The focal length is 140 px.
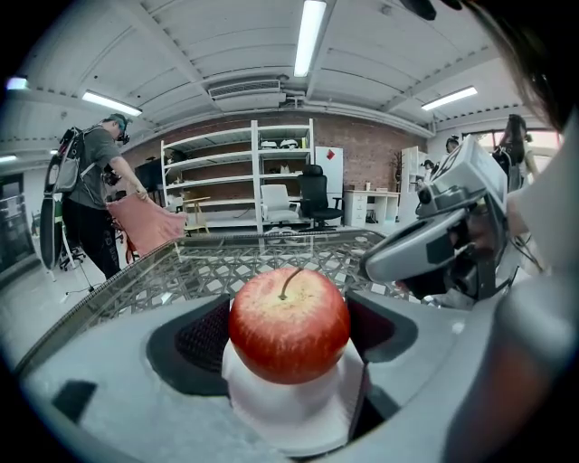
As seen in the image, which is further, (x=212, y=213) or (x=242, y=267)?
(x=212, y=213)

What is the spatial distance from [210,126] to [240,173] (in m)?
1.441

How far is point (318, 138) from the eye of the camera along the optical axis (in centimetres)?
278.2

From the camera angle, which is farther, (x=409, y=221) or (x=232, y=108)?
(x=409, y=221)

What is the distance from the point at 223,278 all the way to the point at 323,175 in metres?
2.365

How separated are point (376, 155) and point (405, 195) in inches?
54.90

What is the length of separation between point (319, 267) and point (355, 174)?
353.0cm

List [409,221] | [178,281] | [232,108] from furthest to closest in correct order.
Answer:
[409,221] > [232,108] > [178,281]

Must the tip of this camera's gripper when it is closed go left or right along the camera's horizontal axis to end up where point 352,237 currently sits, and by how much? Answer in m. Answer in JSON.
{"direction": "right", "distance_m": 0.167}

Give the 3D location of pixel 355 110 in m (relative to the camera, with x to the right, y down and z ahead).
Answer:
(1.444, -2.634, 2.318)

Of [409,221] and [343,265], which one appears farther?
[409,221]

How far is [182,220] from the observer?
1041mm

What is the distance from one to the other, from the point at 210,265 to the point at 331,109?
3.597 meters

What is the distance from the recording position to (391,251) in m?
0.097

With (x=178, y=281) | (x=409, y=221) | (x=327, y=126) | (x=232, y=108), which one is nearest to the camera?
(x=178, y=281)

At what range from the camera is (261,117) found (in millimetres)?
2552

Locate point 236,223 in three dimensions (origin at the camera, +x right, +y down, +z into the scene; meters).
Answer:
(-1.076, -0.094, 2.629)

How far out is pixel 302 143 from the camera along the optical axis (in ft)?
7.688

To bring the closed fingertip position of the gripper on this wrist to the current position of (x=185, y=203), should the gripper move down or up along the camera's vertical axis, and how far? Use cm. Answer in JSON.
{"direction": "up", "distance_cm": 47.1}

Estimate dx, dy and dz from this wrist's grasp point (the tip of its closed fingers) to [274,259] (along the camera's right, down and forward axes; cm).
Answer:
(-4.0, 1.2, 16.6)

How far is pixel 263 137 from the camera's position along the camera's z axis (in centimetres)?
252.6

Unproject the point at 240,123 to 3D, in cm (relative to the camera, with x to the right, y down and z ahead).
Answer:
(-114.0, -239.6, 255.8)

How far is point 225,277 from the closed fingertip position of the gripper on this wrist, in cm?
16.7

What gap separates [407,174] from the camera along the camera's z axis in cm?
287.7

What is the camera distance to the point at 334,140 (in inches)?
110.55

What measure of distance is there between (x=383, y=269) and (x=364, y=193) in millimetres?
3059

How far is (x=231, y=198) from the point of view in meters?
2.964
